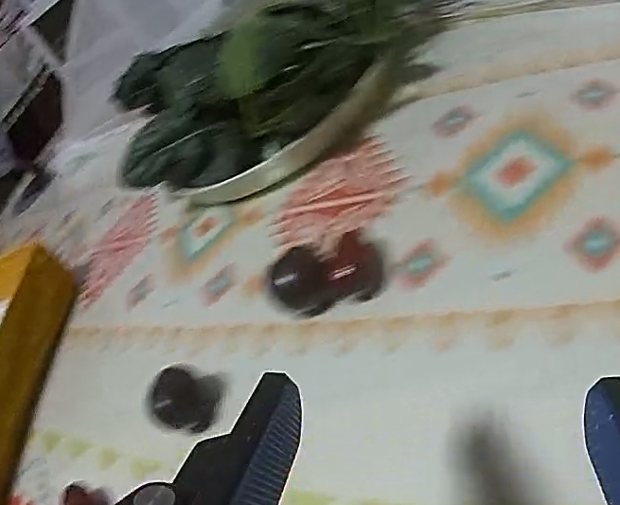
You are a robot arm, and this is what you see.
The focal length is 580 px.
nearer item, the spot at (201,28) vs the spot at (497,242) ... the spot at (497,242)
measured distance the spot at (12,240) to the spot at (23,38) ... 1291 millimeters
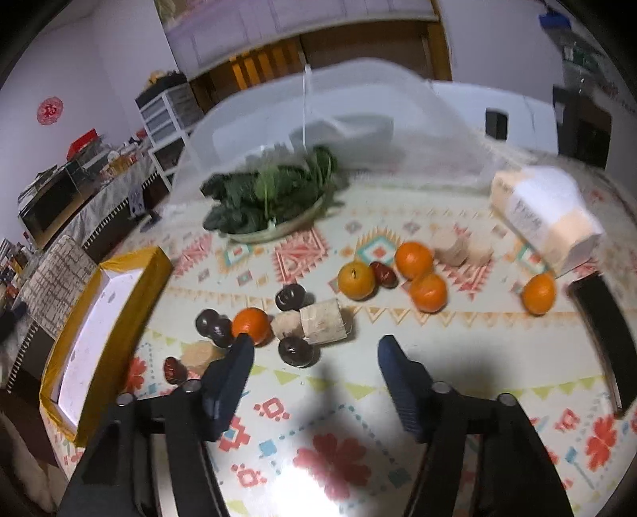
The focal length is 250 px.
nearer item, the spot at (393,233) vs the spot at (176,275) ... the spot at (393,233)
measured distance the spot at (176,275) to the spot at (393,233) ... 308 millimeters
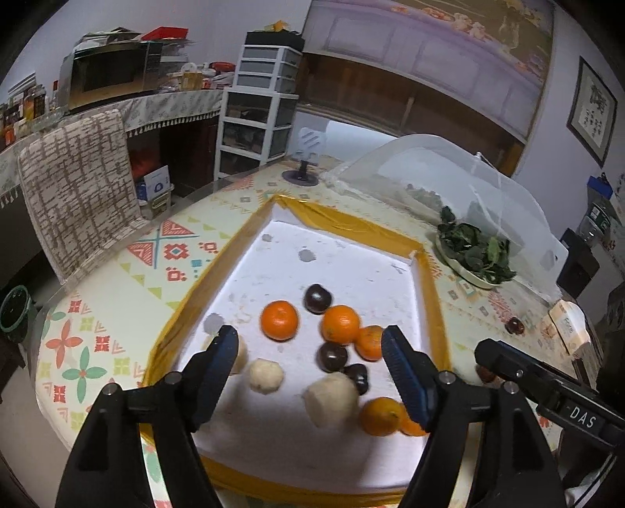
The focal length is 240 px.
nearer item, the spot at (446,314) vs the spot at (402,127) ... the spot at (446,314)
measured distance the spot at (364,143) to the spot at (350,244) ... 689 millimeters
